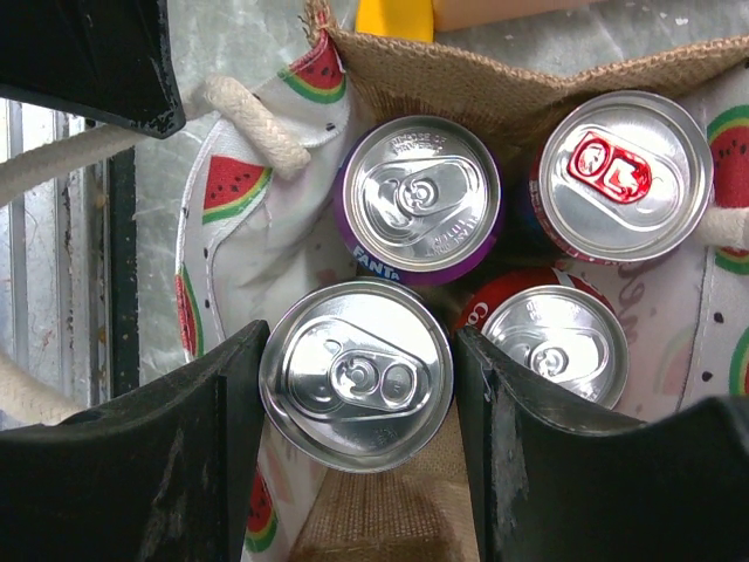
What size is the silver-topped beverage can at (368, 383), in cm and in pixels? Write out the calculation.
True size ~ 5.3 cm
Edge pixels: (292, 307), (426, 441)
Size in pixels = sqrt((426 - 292)**2 + (441 - 307)**2) = 190 px
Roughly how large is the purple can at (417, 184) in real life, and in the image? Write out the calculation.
True size ~ 5.7 cm
Edge pixels: (417, 116), (417, 283)
Size in pixels = 283 - 116 = 167 px
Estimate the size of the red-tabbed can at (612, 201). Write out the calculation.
True size ~ 5.2 cm
Edge pixels: (586, 260), (659, 96)
Size in pixels = sqrt((659 - 586)**2 + (260 - 96)**2) = 180 px
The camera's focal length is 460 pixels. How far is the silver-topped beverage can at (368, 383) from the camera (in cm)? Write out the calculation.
Distance from the camera = focal length * true size / size in pixels = 460 * 5.3 / 190 = 12.8 cm
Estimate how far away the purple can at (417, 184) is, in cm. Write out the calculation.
Distance from the camera = focal length * true size / size in pixels = 460 * 5.7 / 167 = 15.7 cm
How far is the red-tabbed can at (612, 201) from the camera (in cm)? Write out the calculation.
Distance from the camera = focal length * true size / size in pixels = 460 * 5.2 / 180 = 13.3 cm
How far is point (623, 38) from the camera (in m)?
0.262
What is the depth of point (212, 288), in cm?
15.5
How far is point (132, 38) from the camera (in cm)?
13.5
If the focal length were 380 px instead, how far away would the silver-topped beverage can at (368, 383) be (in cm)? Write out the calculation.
Distance from the camera = focal length * true size / size in pixels = 380 * 5.3 / 190 = 10.6 cm
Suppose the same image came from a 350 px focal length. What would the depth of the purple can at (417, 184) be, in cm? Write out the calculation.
Distance from the camera = focal length * true size / size in pixels = 350 * 5.7 / 167 = 11.9 cm
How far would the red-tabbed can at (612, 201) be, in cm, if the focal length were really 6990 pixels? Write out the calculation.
Distance from the camera = focal length * true size / size in pixels = 6990 * 5.2 / 180 = 201.9 cm
